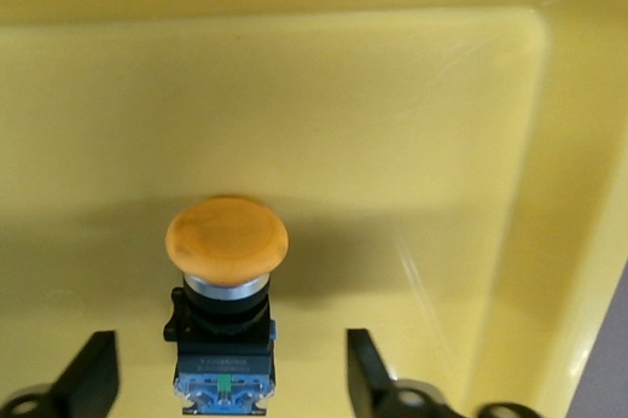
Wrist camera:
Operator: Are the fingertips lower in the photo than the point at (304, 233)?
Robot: Yes
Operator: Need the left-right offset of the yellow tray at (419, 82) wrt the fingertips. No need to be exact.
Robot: Right: 60 mm
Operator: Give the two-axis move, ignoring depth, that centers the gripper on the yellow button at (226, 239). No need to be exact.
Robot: Left: 1 mm and up: 40 mm
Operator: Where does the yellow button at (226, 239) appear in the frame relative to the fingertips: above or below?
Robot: Above
